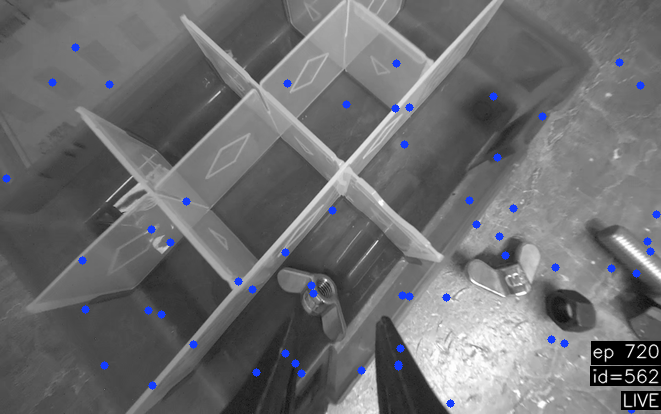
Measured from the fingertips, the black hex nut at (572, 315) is 15.1 centimeters away.
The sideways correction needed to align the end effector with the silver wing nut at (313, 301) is 1.1 centimeters left.
